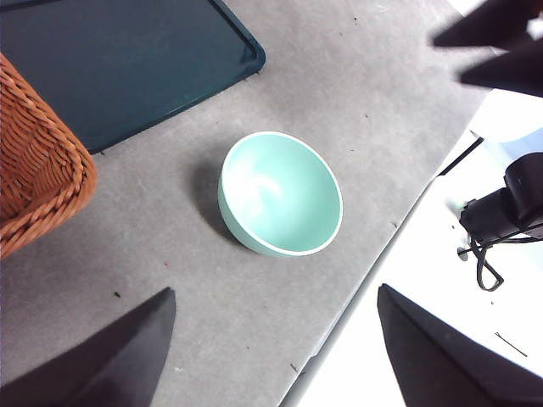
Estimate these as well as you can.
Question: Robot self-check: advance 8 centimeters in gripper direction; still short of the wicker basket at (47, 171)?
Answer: yes

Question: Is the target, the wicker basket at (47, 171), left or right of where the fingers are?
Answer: left

